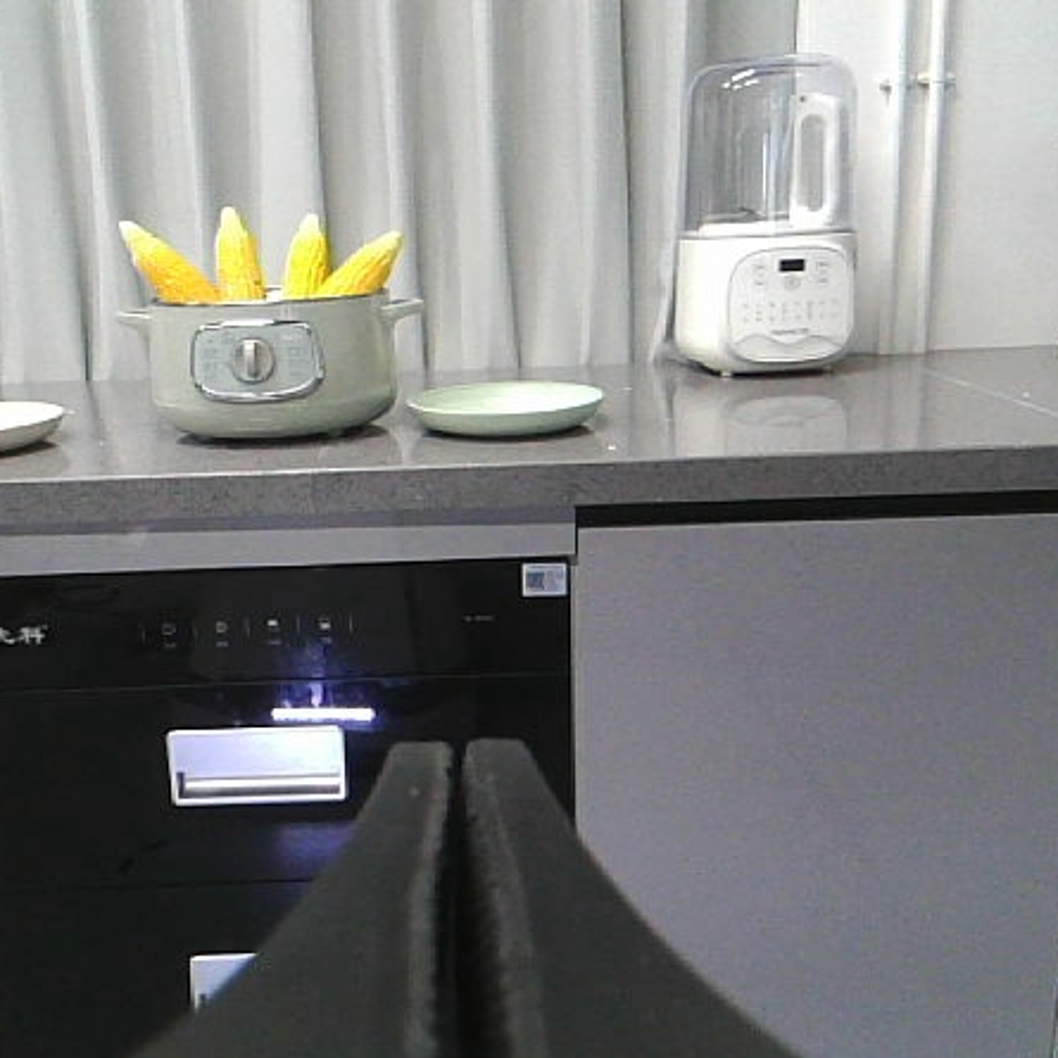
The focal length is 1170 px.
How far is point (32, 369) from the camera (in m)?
1.63
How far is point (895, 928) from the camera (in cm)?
113.7
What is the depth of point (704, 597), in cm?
104.7
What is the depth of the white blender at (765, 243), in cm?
136.0
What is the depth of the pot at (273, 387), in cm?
107.5
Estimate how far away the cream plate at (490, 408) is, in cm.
112.5
